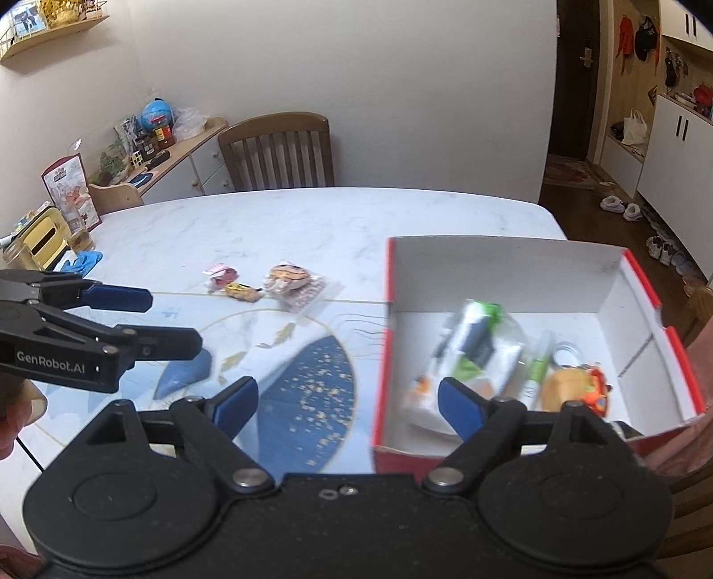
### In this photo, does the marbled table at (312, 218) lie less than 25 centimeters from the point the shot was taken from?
No

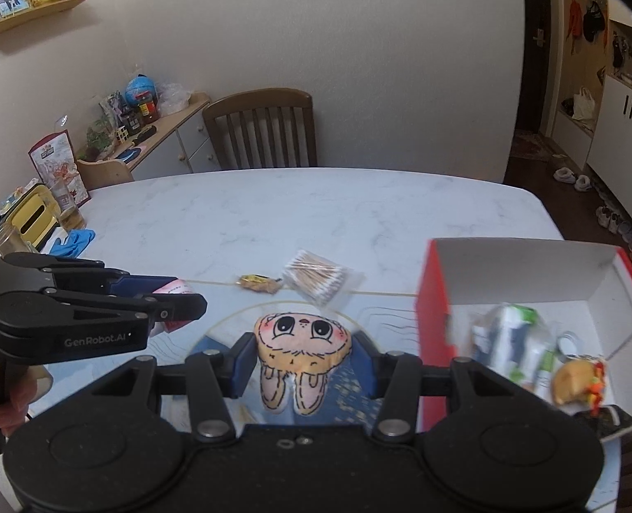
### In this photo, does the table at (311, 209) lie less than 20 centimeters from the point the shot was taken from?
No

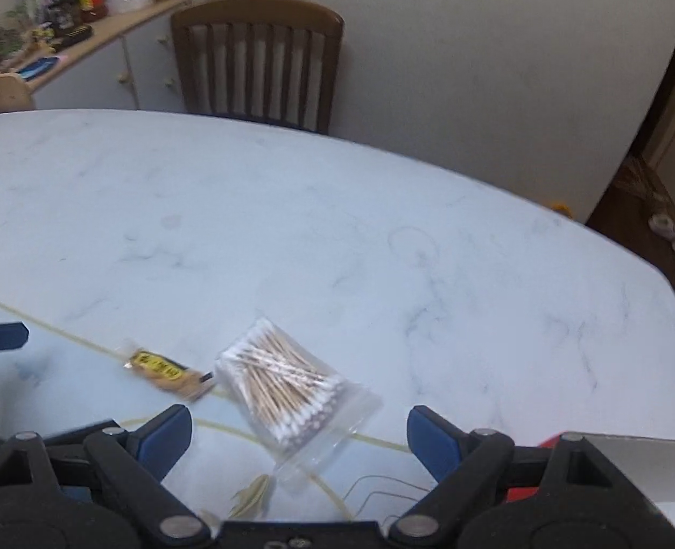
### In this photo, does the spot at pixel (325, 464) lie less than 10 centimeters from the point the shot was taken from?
No

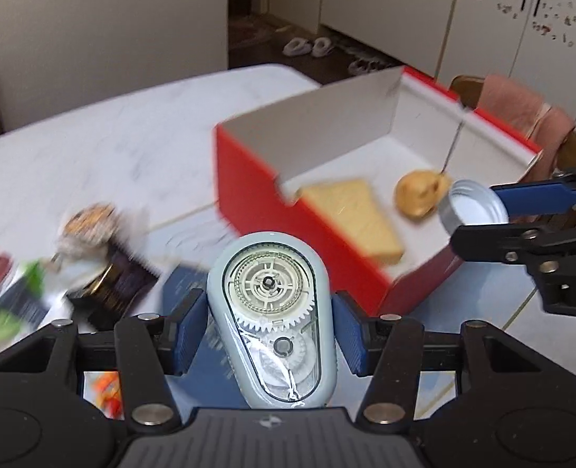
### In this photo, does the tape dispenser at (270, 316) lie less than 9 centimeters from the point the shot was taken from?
No

